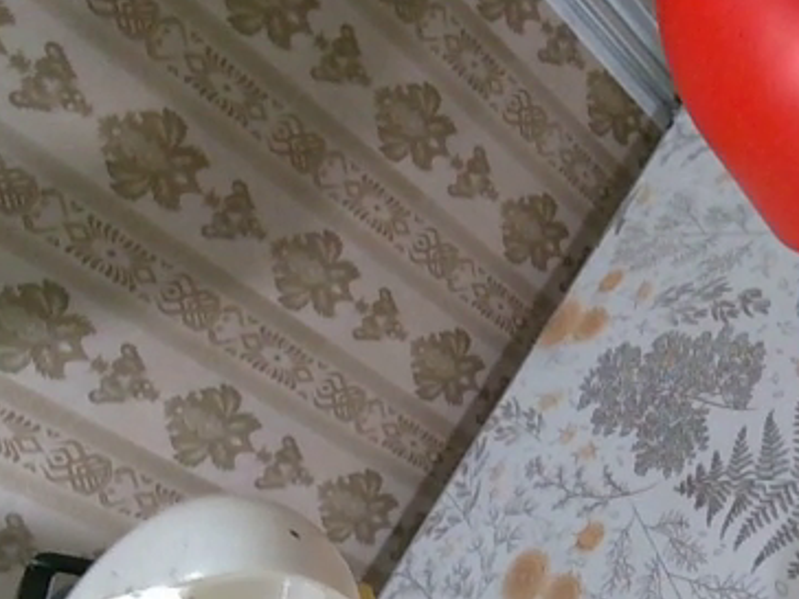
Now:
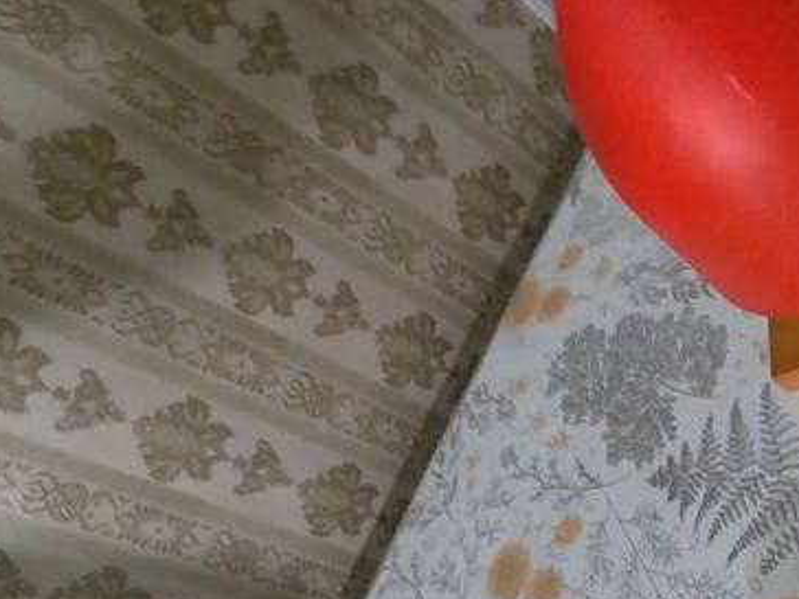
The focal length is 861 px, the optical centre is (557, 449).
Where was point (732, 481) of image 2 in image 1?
[762, 488]
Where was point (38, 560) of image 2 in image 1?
[53, 529]
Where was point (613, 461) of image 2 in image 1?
[641, 471]
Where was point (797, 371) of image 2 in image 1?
out of view
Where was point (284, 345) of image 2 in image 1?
[321, 344]
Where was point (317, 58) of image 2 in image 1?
[384, 73]
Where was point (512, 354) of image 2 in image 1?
[545, 371]
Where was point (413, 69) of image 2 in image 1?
[474, 94]
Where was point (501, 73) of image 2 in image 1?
[557, 108]
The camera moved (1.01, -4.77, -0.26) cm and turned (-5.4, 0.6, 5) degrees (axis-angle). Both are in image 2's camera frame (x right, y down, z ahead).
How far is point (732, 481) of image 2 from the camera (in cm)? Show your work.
Match in image 1: (762, 488)
Lens distortion: small
With the camera's turn undone = (762, 488) rotated by (5.4, -0.6, -5) degrees = (752, 389)
Disparity in y = 389 - 481 = -92 px
Pixels from centre = 389 - 449 = -60 px
Depth = (focal length * move down - pixels from centre * move ahead) / disparity = (861 * (-4.77) - (-60) * (-0.26)) / (-92) = (-4106.97 - 15.6) / (-92) = -4122.57 / (-92) = 44.8 cm
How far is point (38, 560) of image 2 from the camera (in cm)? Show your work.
Match in image 1: (53, 529)
Lens distortion: small
With the camera's turn undone = (53, 529) rotated by (5.4, -0.6, -5) degrees = (50, 492)
Disparity in y = 492 - 560 = -68 px
Pixels from centre = 492 - 449 = 43 px
Depth = (focal length * move down - pixels from centre * move ahead) / disparity = (861 * (-4.77) - 43 * (-0.26)) / (-68) = (-4106.97 - (-11.18)) / (-68) = -4095.79 / (-68) = 60.2 cm
